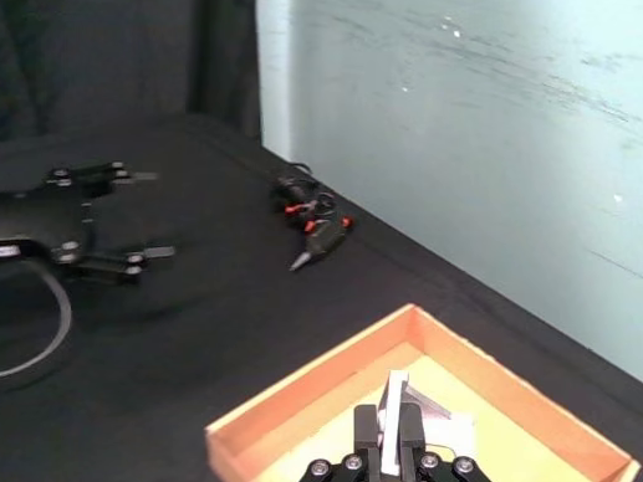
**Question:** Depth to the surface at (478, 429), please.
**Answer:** Roughly 0.365 metres from the viewpoint.

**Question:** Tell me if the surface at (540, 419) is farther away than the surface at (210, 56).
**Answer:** No.

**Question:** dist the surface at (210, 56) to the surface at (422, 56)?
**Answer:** My estimate is 0.388 metres.

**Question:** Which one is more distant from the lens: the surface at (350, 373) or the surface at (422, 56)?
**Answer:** The surface at (422, 56) is the more distant one.

